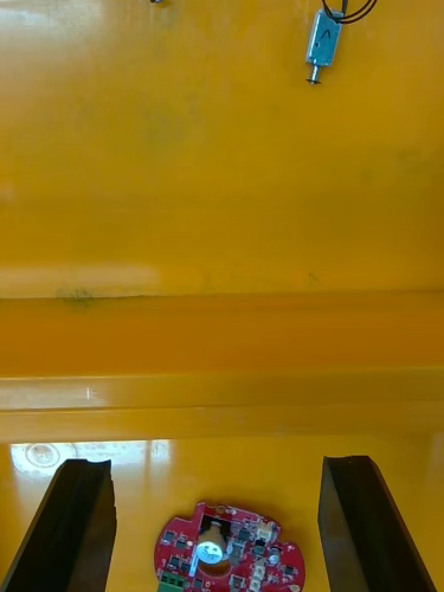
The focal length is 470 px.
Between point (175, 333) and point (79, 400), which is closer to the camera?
point (79, 400)

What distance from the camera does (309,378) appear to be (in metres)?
0.178

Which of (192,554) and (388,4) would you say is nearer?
(388,4)

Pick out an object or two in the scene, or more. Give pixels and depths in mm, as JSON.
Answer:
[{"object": "round red circuit board", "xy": [229, 574], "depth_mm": 296}]

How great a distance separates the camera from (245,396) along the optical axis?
0.181 meters

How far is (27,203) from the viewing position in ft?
0.704

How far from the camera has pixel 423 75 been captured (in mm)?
197

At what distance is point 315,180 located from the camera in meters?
0.214

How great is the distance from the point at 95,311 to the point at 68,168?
68 mm

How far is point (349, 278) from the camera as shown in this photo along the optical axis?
0.233m

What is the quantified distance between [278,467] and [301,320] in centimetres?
10.9

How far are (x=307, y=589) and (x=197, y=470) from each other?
118 millimetres

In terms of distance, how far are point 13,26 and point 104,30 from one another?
0.038 metres

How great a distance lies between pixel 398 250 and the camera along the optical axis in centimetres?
22.8

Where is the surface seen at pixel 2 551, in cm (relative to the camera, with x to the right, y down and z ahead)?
(-13.5, 15.7, 29.9)

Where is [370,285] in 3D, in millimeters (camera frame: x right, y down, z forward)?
(75, -5, 235)

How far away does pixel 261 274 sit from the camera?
9.09 inches
